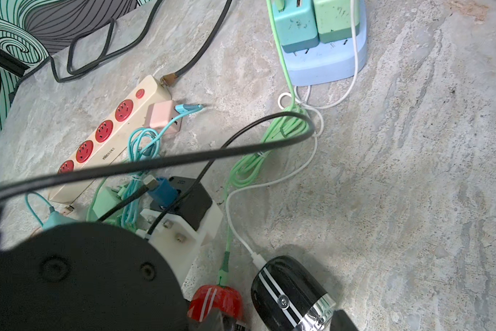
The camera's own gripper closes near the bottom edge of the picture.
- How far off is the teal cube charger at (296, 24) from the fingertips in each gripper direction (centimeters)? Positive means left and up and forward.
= -2.3, 11.5, 23.4
